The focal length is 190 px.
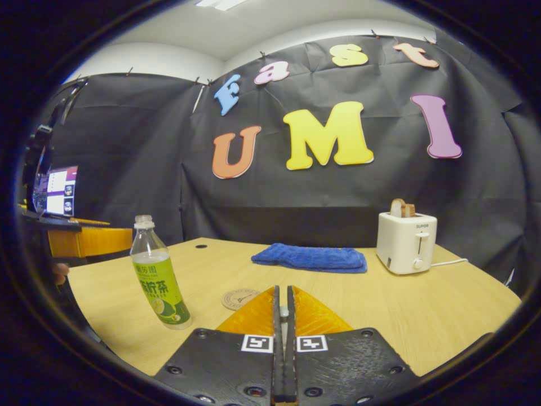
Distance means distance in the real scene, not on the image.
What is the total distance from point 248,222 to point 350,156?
510 mm

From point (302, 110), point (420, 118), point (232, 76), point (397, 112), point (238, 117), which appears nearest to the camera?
point (420, 118)

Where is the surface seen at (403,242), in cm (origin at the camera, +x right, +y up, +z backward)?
(29.2, -9.8, -31.7)

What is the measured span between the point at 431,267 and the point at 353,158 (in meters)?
0.467

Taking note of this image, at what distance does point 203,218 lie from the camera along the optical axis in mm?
944

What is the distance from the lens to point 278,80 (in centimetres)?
77.8

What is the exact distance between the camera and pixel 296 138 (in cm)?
68.8

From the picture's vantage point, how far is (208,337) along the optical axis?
0.200 ft

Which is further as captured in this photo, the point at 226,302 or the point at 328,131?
the point at 328,131

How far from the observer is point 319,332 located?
7.0cm

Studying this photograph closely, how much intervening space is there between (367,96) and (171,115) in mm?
1211

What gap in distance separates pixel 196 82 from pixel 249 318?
1.724 metres

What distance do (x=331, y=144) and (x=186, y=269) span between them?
0.684 meters

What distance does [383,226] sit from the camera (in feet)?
1.454

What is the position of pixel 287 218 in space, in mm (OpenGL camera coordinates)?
(63, -67, -690)

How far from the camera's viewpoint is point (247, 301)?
30.6cm

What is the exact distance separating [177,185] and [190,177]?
0.113 meters

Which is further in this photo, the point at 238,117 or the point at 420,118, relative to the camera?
the point at 238,117

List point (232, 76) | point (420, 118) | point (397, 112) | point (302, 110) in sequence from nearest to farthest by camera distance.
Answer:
point (420, 118)
point (397, 112)
point (302, 110)
point (232, 76)

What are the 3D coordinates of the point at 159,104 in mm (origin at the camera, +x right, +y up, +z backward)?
(-830, 809, -955)

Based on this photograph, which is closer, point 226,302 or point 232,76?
point 226,302

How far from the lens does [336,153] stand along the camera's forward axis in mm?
600

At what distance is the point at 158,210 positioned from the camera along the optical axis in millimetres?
920
